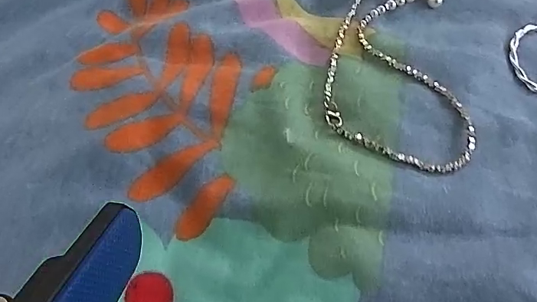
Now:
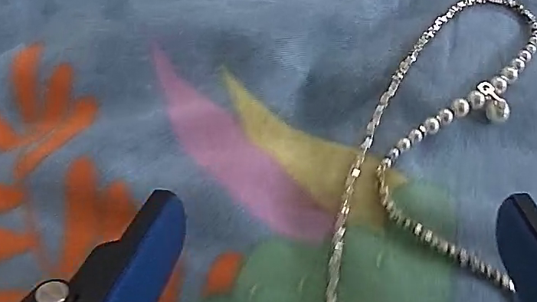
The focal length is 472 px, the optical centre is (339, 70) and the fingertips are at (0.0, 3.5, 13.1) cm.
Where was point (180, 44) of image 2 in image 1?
out of view
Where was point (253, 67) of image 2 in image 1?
out of view
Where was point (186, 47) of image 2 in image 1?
out of view
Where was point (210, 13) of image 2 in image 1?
out of view
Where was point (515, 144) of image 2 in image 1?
[447, 19]
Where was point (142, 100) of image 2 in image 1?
out of view
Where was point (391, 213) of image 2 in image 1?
[365, 47]
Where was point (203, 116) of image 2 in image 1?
[255, 1]
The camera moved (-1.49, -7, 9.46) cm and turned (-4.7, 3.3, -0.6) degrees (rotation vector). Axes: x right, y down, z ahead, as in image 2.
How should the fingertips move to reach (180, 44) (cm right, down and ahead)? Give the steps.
Same point in image 1: out of view, so can't triangulate
Depth by eye ≈ 14.9 cm
Right of the camera ≈ -5.3 cm
Down from the camera ≈ -0.9 cm
Offset = (right, down, depth) − fingertips = (-5.3, -0.9, 14.9) − (0.0, 3.5, 13.1) = (-5.3, -4.4, 1.8) cm
Between the fingers? no
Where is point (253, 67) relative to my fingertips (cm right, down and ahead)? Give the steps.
Same point in image 1: out of view, so can't triangulate
Depth by eye ≈ 14.8 cm
Right of the camera = (x − centre x) × depth / focal length = (253 − 339) × 14.8 / 472 = -2.7 cm
Down from the camera = (y − centre y) × depth / focal length = (67 − 70) × 14.8 / 472 = -0.1 cm
Offset = (right, down, depth) − fingertips = (-2.7, -0.1, 14.8) − (0.0, 3.5, 13.1) = (-2.7, -3.6, 1.7) cm
Between the fingers? no
